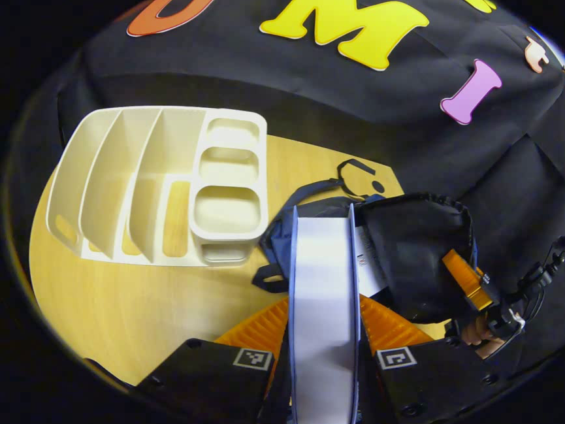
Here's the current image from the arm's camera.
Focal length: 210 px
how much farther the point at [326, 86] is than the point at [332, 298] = 315 mm
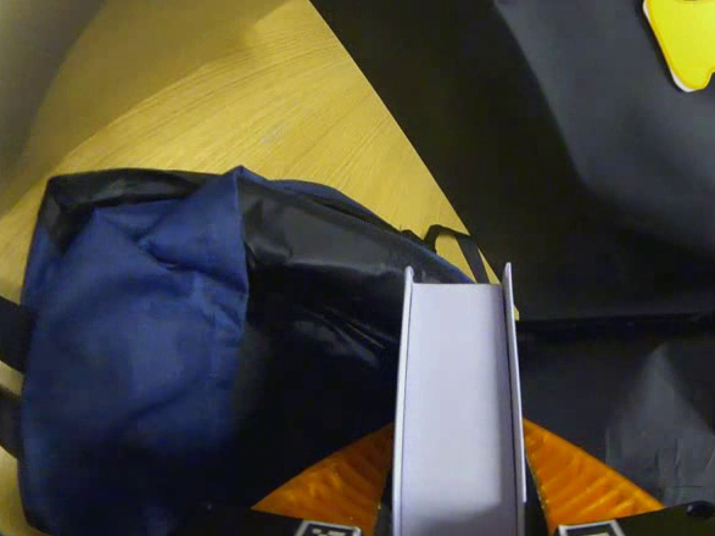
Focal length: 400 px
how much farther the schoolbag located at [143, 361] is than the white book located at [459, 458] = 29 mm
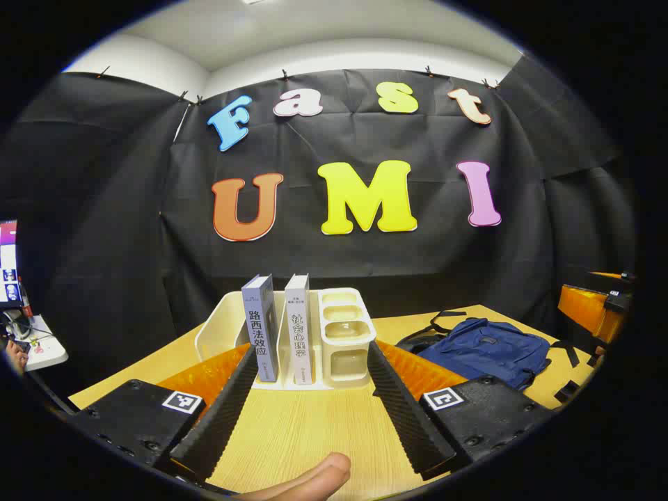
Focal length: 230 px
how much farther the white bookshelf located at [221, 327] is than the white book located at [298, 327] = 94 mm
